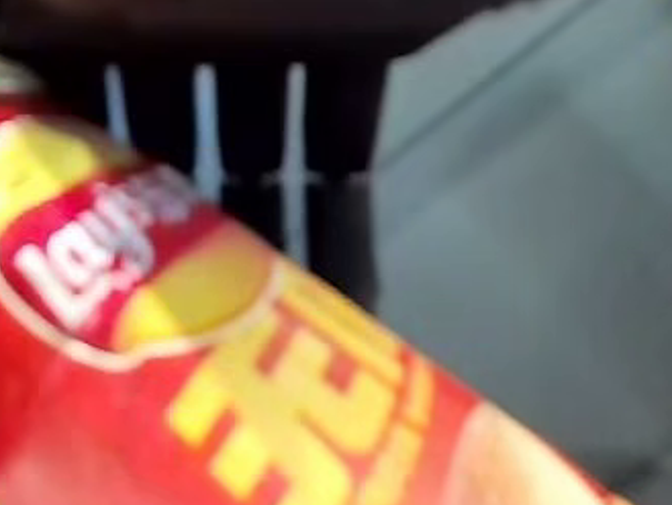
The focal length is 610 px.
the spot at pixel (52, 301) observed depth = 83 millimeters.
the spot at pixel (113, 489) observed depth = 84 millimeters.
the spot at pixel (123, 270) observed depth = 87 millimeters.
